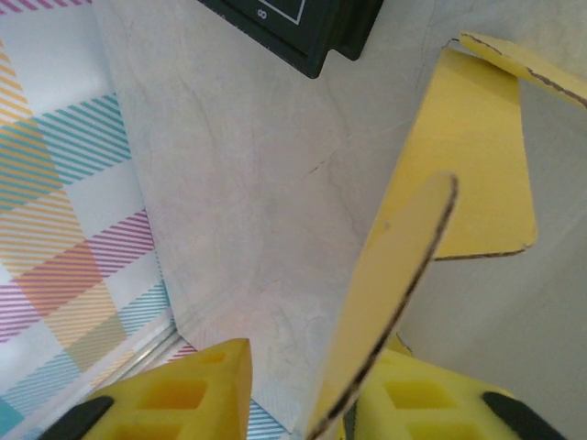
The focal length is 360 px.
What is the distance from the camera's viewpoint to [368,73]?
19.7 centimetres

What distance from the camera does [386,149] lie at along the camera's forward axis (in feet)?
0.701

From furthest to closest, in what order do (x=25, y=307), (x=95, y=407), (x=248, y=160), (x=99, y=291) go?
1. (x=99, y=291)
2. (x=25, y=307)
3. (x=248, y=160)
4. (x=95, y=407)

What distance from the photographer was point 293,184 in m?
0.280

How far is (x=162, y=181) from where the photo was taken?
41.7cm

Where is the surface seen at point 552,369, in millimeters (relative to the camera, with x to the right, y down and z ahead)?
(162, 91, 219)

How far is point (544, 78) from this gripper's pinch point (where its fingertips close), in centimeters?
13.2

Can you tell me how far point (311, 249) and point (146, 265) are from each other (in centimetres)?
37.5

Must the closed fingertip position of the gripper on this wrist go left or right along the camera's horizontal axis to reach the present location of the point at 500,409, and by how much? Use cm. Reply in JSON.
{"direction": "right", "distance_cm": 3.3}

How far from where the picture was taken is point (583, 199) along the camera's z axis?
16.3cm

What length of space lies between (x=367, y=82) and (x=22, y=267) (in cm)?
43.4

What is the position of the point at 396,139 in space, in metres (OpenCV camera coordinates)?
(0.062, -0.047, 0.206)

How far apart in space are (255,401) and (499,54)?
63.9cm

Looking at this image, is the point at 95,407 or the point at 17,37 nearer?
the point at 95,407

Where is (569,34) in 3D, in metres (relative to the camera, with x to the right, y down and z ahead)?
(0.108, -0.072, 0.138)

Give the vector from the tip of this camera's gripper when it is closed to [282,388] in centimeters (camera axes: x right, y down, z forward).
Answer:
(-1.0, 20.3, 41.9)

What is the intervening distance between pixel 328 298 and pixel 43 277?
0.359m

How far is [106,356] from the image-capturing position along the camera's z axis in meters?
0.622

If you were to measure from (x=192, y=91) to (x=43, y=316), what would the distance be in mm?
382

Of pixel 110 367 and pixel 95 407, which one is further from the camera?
pixel 110 367

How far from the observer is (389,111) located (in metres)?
0.200

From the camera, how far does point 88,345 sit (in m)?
0.572

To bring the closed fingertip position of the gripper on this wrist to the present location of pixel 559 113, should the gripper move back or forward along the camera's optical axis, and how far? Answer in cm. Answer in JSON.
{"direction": "forward", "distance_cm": 6.0}

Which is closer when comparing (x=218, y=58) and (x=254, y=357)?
(x=218, y=58)

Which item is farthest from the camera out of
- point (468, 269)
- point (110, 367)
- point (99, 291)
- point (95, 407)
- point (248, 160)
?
point (110, 367)

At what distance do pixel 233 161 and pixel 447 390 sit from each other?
273 mm

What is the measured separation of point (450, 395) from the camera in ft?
0.208
